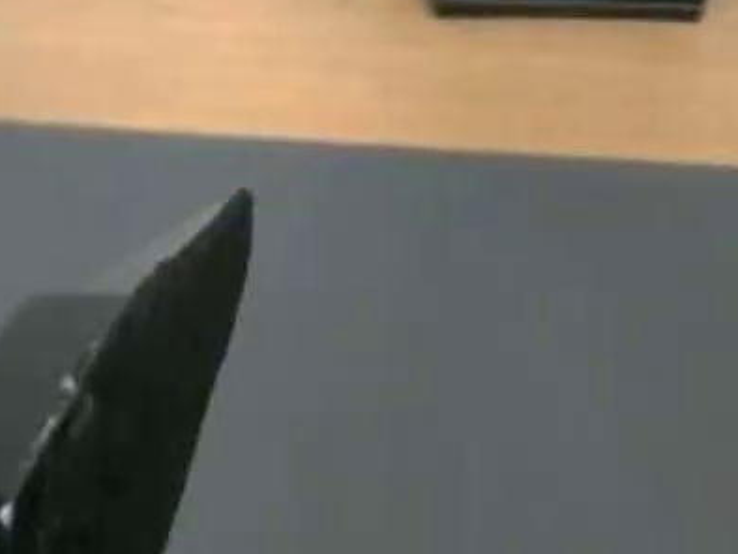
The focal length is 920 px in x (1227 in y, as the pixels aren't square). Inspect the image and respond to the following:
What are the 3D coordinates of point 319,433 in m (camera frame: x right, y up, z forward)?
(-0.017, -0.046, 0.369)

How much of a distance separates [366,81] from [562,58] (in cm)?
13.4

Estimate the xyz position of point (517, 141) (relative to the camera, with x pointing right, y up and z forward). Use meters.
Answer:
(0.087, 0.059, 0.517)

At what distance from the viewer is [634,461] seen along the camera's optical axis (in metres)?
0.366

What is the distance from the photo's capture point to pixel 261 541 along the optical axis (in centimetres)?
33.6

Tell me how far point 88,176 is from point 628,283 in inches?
10.34

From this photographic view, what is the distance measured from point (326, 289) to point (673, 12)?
34.2cm

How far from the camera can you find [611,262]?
44.8 cm

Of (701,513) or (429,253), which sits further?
(429,253)

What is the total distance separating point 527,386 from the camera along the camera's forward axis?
390 mm

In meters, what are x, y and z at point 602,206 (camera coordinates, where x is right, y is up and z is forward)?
(0.126, 0.029, 0.478)

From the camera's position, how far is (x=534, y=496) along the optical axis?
35.3 cm

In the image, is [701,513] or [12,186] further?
[12,186]

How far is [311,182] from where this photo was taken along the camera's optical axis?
473mm

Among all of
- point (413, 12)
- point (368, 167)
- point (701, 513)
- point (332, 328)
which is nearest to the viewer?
point (701, 513)

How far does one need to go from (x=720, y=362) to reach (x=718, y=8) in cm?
32.0

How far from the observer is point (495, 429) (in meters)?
0.375

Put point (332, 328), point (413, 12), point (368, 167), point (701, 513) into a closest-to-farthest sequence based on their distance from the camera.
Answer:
point (701, 513), point (332, 328), point (368, 167), point (413, 12)

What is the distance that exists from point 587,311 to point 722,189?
0.429 feet

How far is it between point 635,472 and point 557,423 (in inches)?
1.42

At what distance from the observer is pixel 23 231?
1.424 ft

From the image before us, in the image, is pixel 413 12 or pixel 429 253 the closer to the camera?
pixel 429 253

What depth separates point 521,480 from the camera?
35.9 cm
